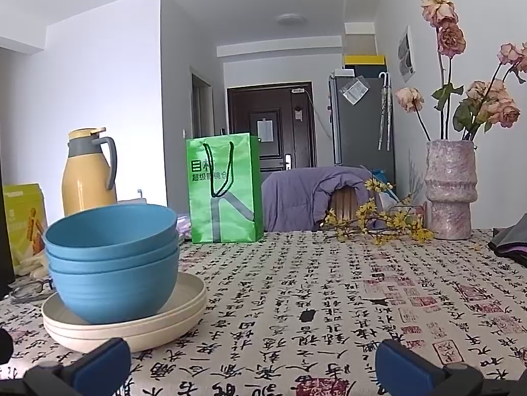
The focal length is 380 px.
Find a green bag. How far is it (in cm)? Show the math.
Pixel: (223, 165)
Endpoints: (189, 191), (260, 186)
Span in pixels = √((260 - 189)² + (191 - 186)²) = 71 px
Actual span ≈ 18.4 cm
Distance = focal length · actual span / span in pixels = 380 · 18.4 / 71 = 98.5 cm
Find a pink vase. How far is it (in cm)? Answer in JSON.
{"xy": [450, 163], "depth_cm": 79.0}
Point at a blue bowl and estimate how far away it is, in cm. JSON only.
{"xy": [124, 295], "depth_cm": 34.1}
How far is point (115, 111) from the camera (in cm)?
309.8
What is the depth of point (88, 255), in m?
0.319
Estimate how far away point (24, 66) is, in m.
3.150
